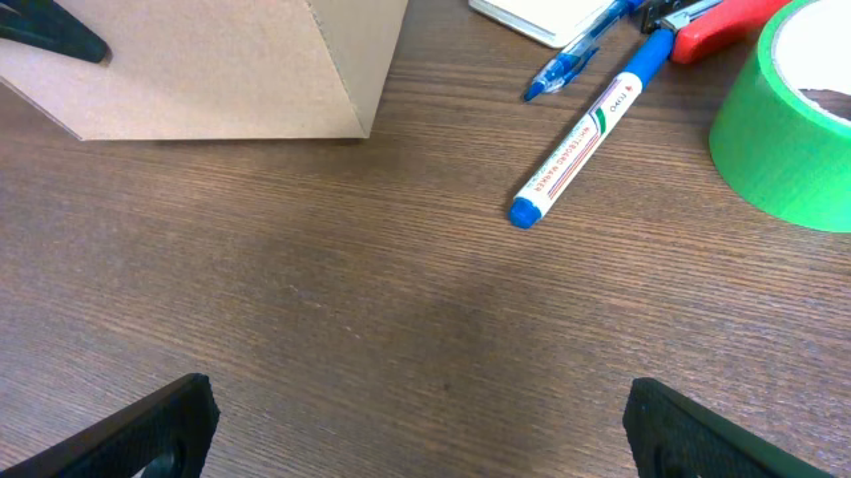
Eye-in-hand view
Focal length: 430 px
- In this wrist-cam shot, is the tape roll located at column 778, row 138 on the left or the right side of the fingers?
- Right
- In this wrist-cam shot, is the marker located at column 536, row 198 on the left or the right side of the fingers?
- Right
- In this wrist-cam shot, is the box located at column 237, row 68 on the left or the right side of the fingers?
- Left
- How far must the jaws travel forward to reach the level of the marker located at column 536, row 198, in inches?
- 4.5 in
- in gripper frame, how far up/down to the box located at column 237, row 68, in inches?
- 2.4 in up
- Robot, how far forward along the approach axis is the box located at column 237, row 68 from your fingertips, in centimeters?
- 13.8 cm
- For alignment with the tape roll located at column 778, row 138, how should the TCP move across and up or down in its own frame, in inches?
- 5.4 in right, 1.5 in up
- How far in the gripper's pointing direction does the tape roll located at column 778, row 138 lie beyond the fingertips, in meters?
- 0.094 m
